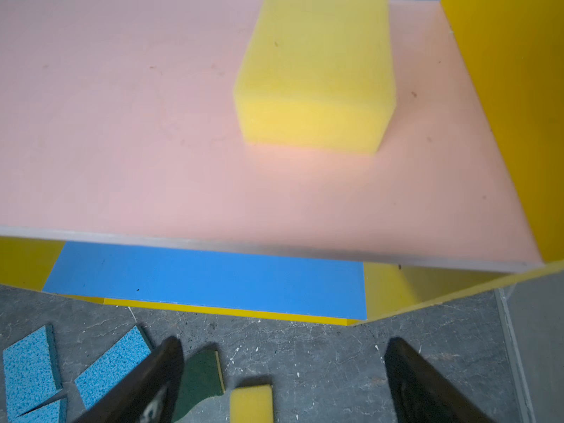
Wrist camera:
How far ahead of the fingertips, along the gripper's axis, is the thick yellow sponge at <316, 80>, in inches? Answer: 2 inches
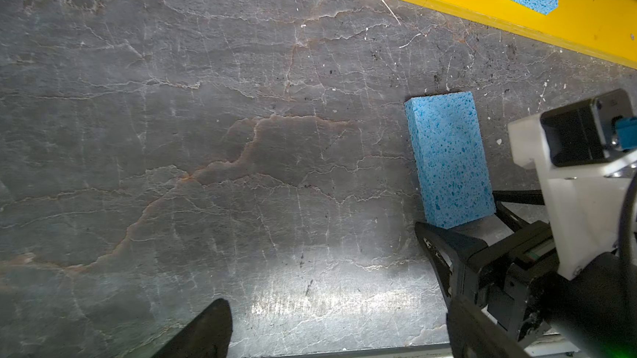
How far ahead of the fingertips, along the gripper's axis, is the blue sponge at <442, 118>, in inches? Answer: 7 inches
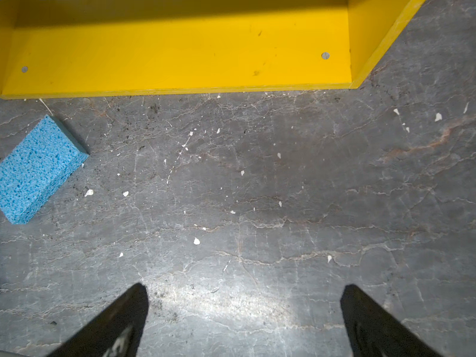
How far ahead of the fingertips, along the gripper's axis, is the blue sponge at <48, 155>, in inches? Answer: 7 inches
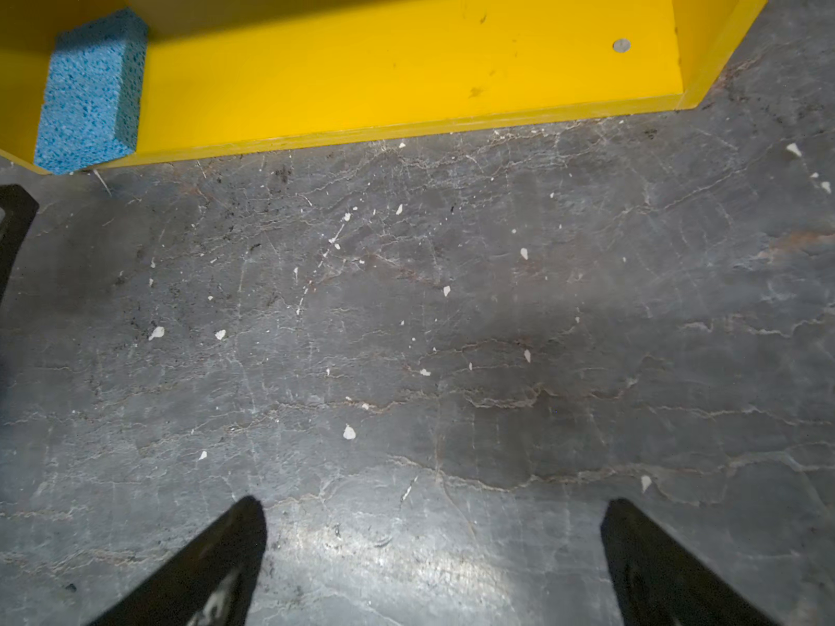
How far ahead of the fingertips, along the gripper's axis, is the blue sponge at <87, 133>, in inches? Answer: 9 inches
